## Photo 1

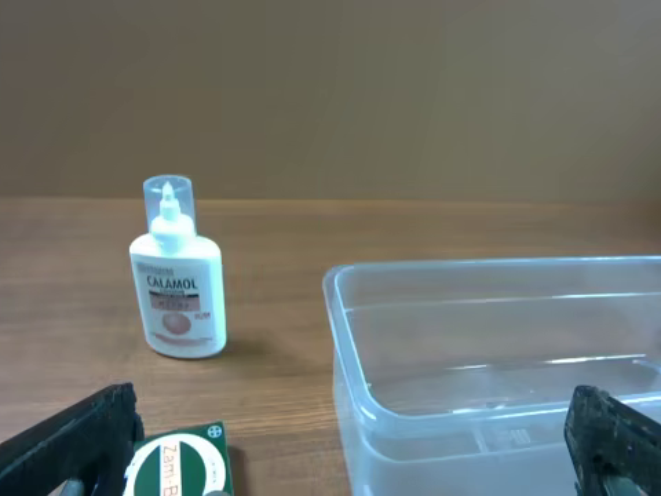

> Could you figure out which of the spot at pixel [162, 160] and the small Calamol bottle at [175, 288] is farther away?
the spot at pixel [162, 160]
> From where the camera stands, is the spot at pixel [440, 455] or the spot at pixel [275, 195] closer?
the spot at pixel [440, 455]
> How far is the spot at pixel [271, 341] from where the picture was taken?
about 373 mm
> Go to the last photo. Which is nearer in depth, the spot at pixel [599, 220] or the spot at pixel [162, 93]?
the spot at pixel [162, 93]
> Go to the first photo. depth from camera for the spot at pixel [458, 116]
about 602 mm
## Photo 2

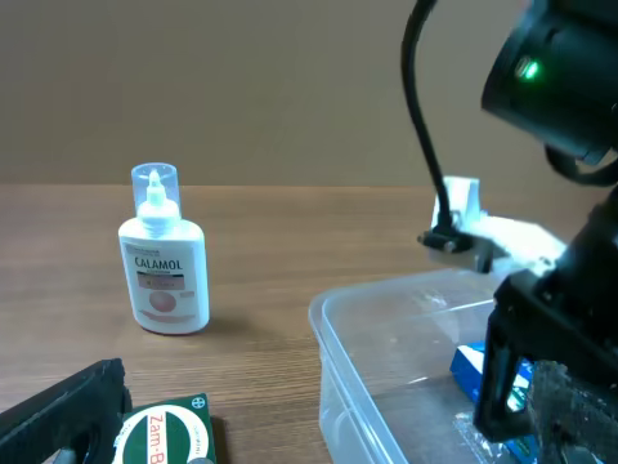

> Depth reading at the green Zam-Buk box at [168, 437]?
about 240 mm
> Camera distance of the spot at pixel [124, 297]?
about 387 mm
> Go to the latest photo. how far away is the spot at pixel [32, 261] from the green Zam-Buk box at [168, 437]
about 288 mm
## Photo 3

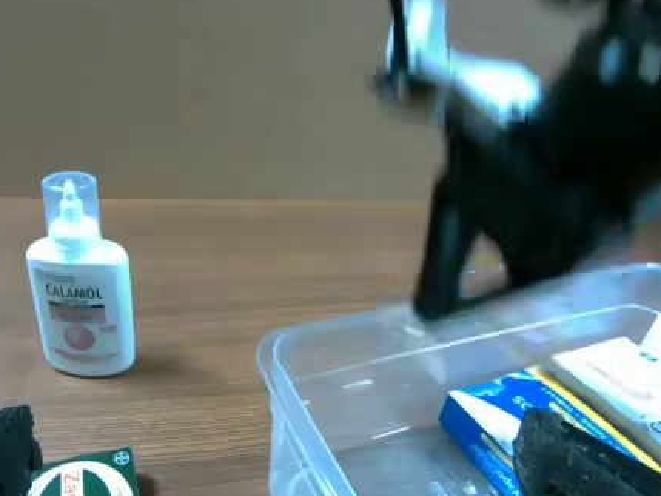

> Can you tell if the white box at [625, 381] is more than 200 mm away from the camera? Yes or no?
yes
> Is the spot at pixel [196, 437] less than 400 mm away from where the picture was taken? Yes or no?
yes
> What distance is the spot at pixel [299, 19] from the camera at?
about 544 mm
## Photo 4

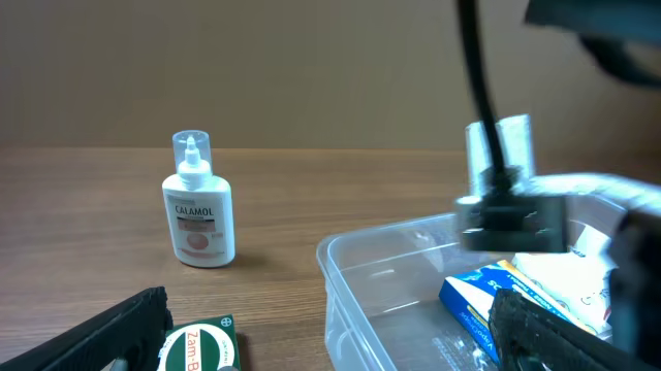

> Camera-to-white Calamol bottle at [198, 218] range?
about 308 mm
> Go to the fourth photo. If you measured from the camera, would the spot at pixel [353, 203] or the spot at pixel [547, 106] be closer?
the spot at pixel [353, 203]
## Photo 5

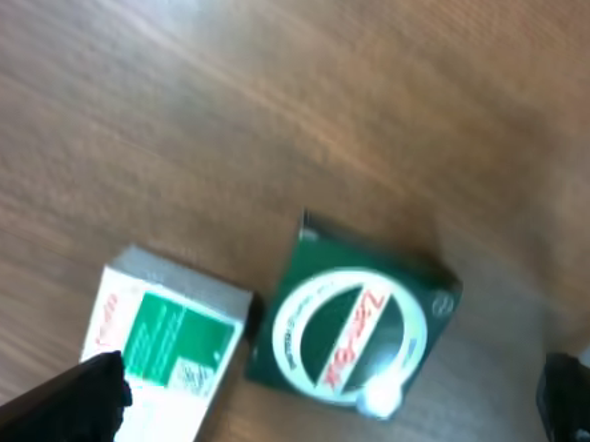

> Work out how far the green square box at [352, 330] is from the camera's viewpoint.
about 152 mm
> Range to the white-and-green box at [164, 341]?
about 157 mm
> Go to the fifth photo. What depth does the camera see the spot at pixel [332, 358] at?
about 157 mm
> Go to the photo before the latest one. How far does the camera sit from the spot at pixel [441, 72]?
about 607 mm
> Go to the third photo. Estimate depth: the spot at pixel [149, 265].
about 463 mm
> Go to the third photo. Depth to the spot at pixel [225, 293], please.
about 439 mm
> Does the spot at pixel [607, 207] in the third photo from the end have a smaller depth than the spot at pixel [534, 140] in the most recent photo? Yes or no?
no
